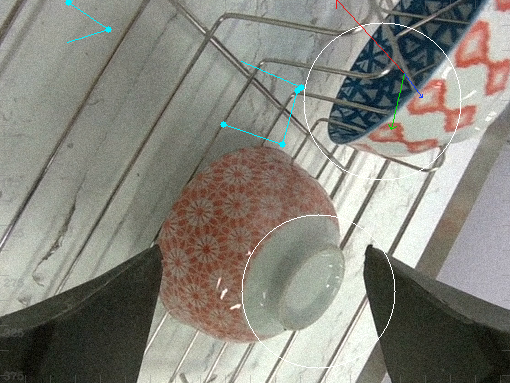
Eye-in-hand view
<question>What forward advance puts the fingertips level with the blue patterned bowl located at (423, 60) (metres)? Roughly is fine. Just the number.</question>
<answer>0.13</answer>
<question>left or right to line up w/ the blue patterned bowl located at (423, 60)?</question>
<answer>right</answer>
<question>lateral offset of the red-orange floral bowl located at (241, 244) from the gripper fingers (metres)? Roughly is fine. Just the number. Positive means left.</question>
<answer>+0.01</answer>
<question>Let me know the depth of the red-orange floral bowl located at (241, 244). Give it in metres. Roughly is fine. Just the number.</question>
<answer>0.17</answer>
